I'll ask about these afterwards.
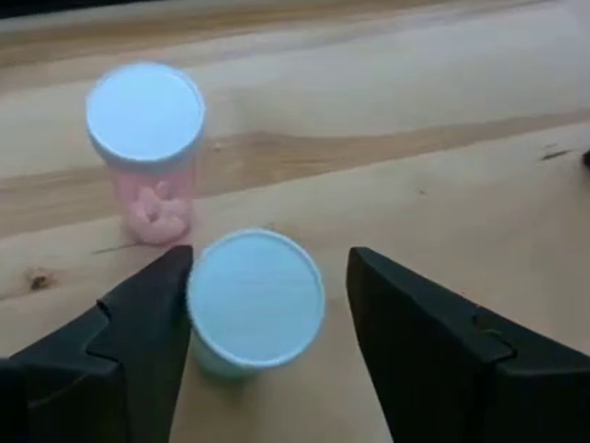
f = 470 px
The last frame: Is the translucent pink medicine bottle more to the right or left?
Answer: left
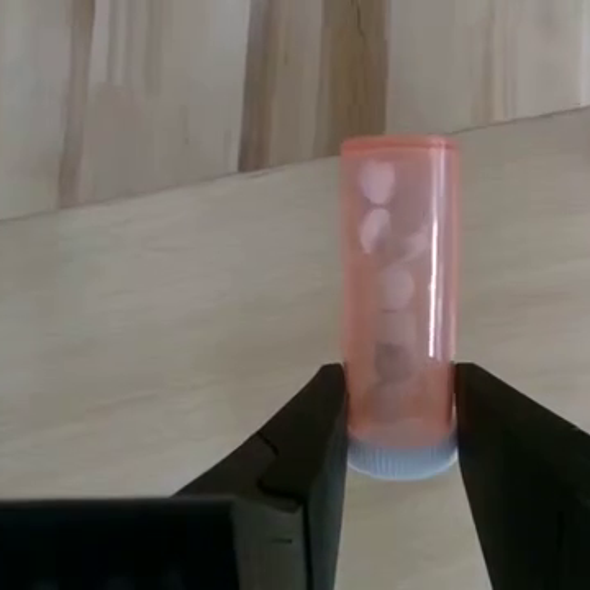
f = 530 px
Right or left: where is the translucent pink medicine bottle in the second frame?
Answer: right
